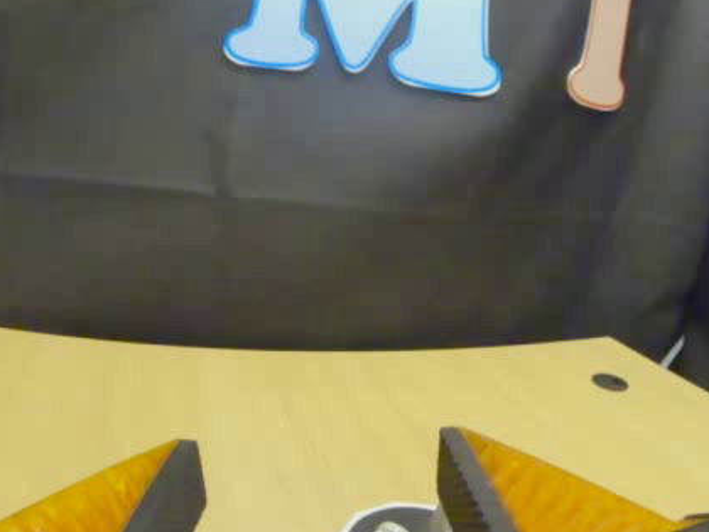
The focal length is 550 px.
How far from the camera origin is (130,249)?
2.231 feet

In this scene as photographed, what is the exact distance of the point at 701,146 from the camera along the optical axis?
880 mm

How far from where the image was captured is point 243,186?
69.7cm

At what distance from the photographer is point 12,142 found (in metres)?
0.584

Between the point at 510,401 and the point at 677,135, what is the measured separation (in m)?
0.647

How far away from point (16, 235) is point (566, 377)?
0.811 m

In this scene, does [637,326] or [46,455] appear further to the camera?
[637,326]

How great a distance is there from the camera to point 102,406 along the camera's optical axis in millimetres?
491

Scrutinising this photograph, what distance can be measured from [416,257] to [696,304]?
0.675 metres

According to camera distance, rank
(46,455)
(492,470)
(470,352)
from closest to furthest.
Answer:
(492,470) < (46,455) < (470,352)

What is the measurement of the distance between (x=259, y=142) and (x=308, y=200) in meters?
0.111

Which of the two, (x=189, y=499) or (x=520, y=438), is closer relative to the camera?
(x=189, y=499)

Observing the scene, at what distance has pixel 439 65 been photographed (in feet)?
2.337

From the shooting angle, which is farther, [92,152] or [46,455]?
[92,152]

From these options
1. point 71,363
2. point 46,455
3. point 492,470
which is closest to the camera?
point 492,470

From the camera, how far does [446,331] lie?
856mm

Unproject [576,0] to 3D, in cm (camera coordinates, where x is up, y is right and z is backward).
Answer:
(48.2, 37.9, -74.0)

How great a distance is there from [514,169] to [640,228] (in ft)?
1.053

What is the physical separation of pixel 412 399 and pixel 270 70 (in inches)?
19.99

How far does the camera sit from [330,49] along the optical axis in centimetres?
66.7

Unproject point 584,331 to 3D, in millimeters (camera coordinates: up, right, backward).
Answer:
(-151, 434, -952)

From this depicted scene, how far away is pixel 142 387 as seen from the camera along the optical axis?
54.8 cm

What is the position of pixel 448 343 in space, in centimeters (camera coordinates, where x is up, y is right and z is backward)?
(-14.6, 15.2, -86.5)
